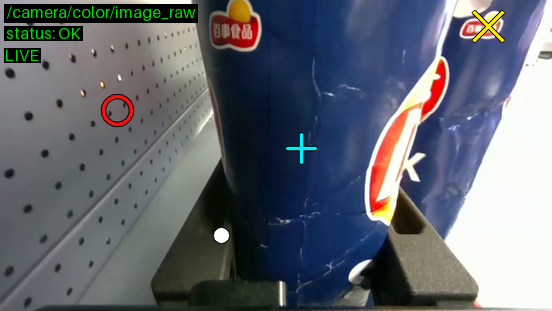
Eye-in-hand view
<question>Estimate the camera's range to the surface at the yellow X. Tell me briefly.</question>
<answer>About 11.5 centimetres.</answer>
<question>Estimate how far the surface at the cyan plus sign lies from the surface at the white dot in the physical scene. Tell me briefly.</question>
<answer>3.1 centimetres or so.</answer>
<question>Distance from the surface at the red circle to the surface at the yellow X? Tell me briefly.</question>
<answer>roughly 31.4 centimetres</answer>
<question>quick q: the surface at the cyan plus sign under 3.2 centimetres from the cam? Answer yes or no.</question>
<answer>No.</answer>
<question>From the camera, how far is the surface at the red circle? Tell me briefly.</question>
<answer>Looks like 30.0 centimetres.</answer>
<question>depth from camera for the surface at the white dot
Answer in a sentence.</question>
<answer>Its depth is about 6.8 centimetres.</answer>
